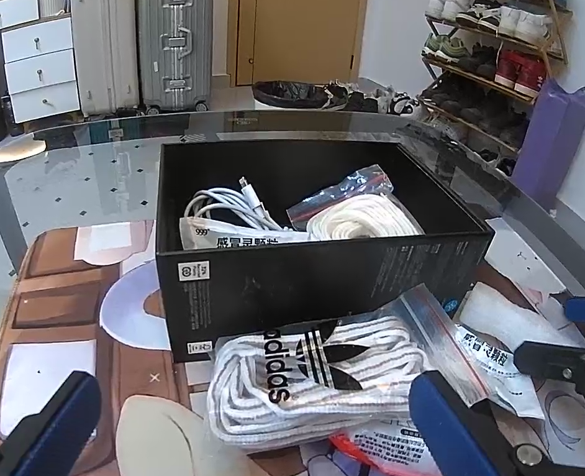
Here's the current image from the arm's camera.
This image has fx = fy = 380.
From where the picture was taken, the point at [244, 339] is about 170 millimetres away.
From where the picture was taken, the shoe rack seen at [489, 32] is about 1229 millimetres away.
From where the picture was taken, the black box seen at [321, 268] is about 171 millimetres away.
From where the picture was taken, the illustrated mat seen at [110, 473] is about 131 millimetres away.
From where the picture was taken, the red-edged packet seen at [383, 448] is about 144 millimetres away.
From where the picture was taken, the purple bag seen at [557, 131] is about 1095 millimetres away.
